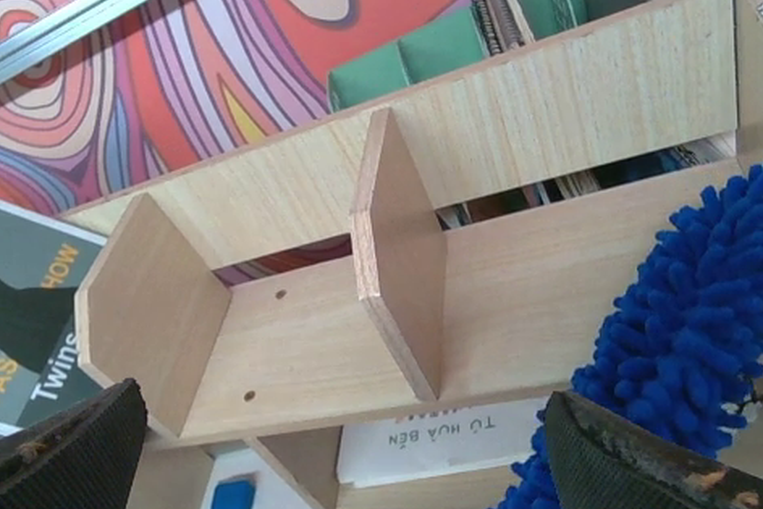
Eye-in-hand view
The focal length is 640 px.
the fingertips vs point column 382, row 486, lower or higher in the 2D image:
Higher.
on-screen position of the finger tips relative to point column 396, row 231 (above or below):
Below.
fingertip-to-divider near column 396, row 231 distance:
20.5 cm.
